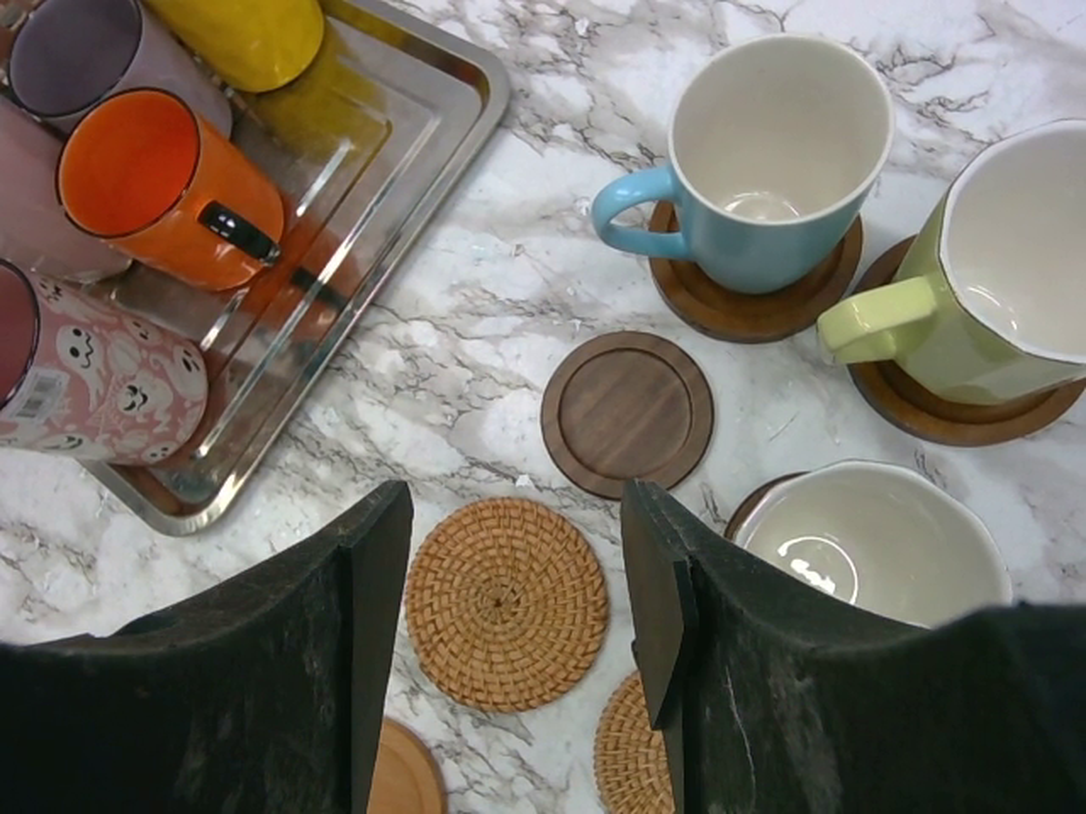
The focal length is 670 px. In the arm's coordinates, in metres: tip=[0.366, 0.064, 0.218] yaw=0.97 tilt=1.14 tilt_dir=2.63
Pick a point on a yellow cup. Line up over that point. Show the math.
Yellow cup: pixel (258, 43)
Spot straight below the gripper: (608, 539)
Gap right in the image ≈ -0.197 m
Gap up in the image ≈ 0.300 m
Image right, in the arm's axes = (cos(yaw), sin(yaw)) = (cos(0.97), sin(0.97)) = (0.565, 0.825)
Image up, in the arm's axes = (-sin(yaw), cos(yaw)) = (-0.825, 0.565)
Move = gap right * image right + gap up * image up = -0.197 * (0.565, 0.825) + 0.300 * (-0.825, 0.565) = (-0.359, 0.007) m
Target = tip + move = (0.366, 0.064) + (-0.359, 0.007) = (0.007, 0.071) m
Distance to move = sqrt((-0.359)^2 + 0.007^2) = 0.359 m
Already lined up (within 0.02 m)? 0.359 >= 0.02, so no
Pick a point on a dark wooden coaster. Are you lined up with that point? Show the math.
Dark wooden coaster: pixel (628, 402)
Spot straight below the gripper: (608, 539)
Gap right in the image ≈ 0.014 m
Gap up in the image ≈ 0.069 m
Image right, in the arm's axes = (cos(yaw), sin(yaw)) = (cos(0.97), sin(0.97)) = (0.565, 0.825)
Image up, in the arm's axes = (-sin(yaw), cos(yaw)) = (-0.825, 0.565)
Move = gap right * image right + gap up * image up = 0.014 * (0.565, 0.825) + 0.069 * (-0.825, 0.565) = (-0.049, 0.051) m
Target = tip + move = (0.366, 0.064) + (-0.049, 0.051) = (0.317, 0.115) m
Distance to move = sqrt((-0.049)^2 + 0.051^2) = 0.071 m
Lined up (within 0.02 m)? 0.071 >= 0.02, so no
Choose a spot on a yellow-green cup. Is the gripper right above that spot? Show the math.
Yellow-green cup: pixel (978, 314)
Spot straight below the gripper: (608, 539)
Gap right in the image ≈ 0.136 m
Gap up in the image ≈ 0.062 m
Image right, in the arm's axes = (cos(yaw), sin(yaw)) = (cos(0.97), sin(0.97)) = (0.565, 0.825)
Image up, in the arm's axes = (-sin(yaw), cos(yaw)) = (-0.825, 0.565)
Move = gap right * image right + gap up * image up = 0.136 * (0.565, 0.825) + 0.062 * (-0.825, 0.565) = (0.026, 0.147) m
Target = tip + move = (0.366, 0.064) + (0.026, 0.147) = (0.392, 0.211) m
Distance to move = sqrt(0.026^2 + 0.147^2) = 0.149 m
Lined up (within 0.02 m)? 0.149 >= 0.02, so no
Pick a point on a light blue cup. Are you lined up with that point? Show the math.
Light blue cup: pixel (783, 126)
Spot straight below the gripper: (608, 539)
Gap right in the image ≈ 0.093 m
Gap up in the image ≈ 0.174 m
Image right, in the arm's axes = (cos(yaw), sin(yaw)) = (cos(0.97), sin(0.97)) = (0.565, 0.825)
Image up, in the arm's axes = (-sin(yaw), cos(yaw)) = (-0.825, 0.565)
Move = gap right * image right + gap up * image up = 0.093 * (0.565, 0.825) + 0.174 * (-0.825, 0.565) = (-0.091, 0.175) m
Target = tip + move = (0.366, 0.064) + (-0.091, 0.175) = (0.275, 0.239) m
Distance to move = sqrt((-0.091)^2 + 0.175^2) = 0.197 m
Lined up (within 0.02 m)? 0.197 >= 0.02, so no
